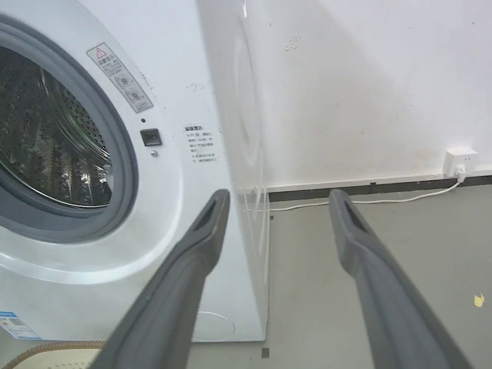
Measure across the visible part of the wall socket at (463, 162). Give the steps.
Physical span ≈ 10.9 cm
Opposite edges: (444, 162), (477, 162)
Apparent span = 477 - 444 = 33 px
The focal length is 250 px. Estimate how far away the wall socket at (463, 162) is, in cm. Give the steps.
Depth = focal length · physical span / apparent span = 250 · 10.9 / 33 = 82.6 cm
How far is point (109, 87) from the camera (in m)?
0.287
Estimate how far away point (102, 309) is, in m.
0.472
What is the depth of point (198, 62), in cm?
25.4
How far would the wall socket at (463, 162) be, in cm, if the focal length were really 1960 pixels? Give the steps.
Depth = focal length · physical span / apparent span = 1960 · 10.9 / 33 = 647.4 cm
